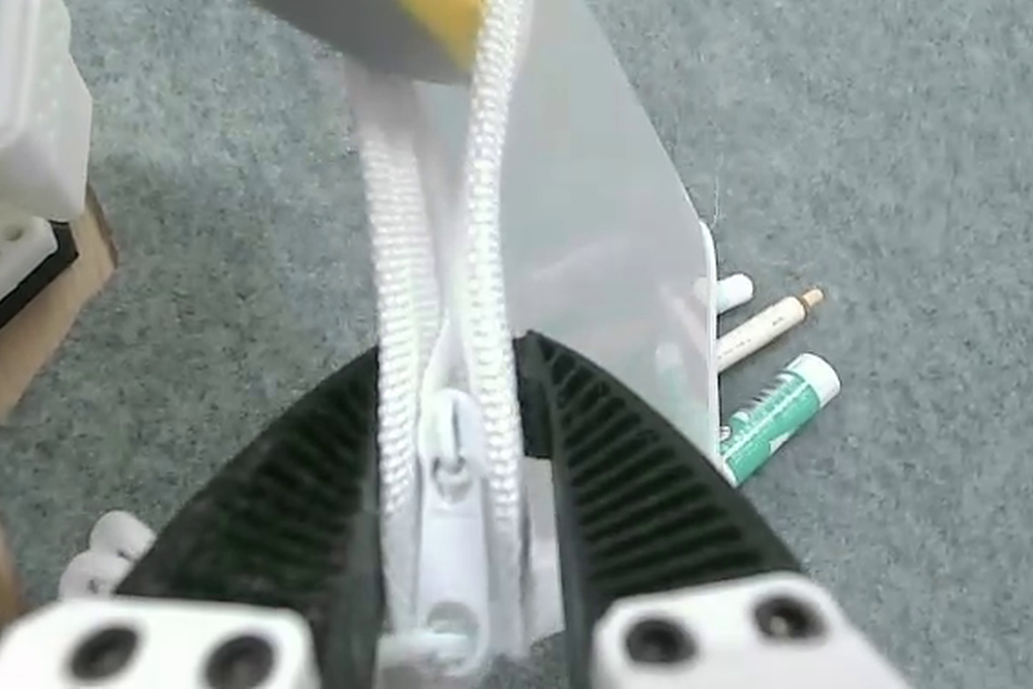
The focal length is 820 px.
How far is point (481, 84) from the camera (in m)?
0.12
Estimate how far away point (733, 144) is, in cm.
33.8
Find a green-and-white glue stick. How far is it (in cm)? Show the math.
Location: (804, 387)
Endpoints: (758, 398), (791, 434)
Span in the image = √((791 - 758)² + (434 - 398)²) = 49 px
Physical span ≈ 1.7 cm
Distance = focal length × physical span / span in the image = 820 × 1.7 / 49 = 28.4 cm
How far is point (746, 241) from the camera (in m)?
0.33
